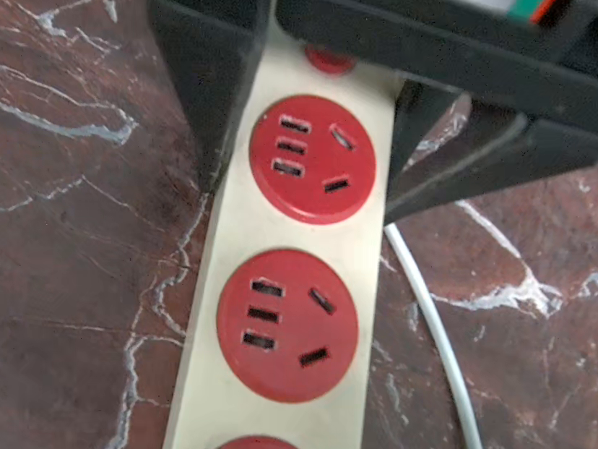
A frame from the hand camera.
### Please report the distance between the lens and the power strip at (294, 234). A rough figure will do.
approx. 0.13 meters

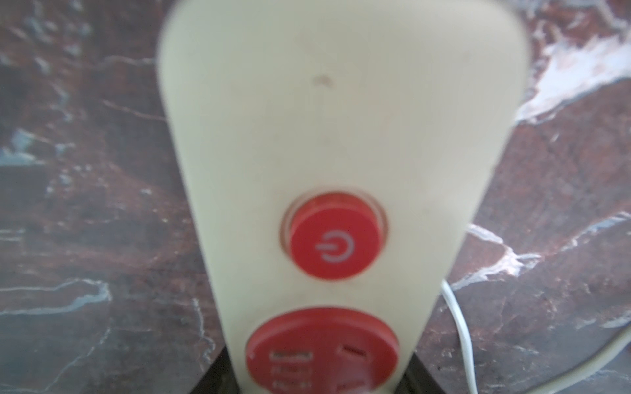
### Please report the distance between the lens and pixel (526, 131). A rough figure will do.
approx. 0.06 meters

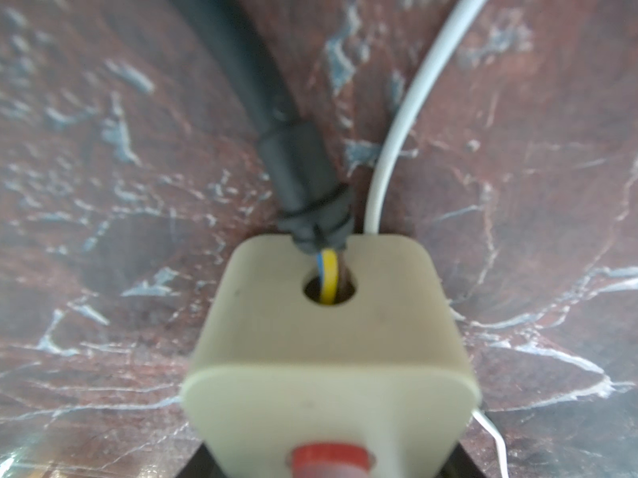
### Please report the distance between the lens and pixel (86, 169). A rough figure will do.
approx. 0.05 meters

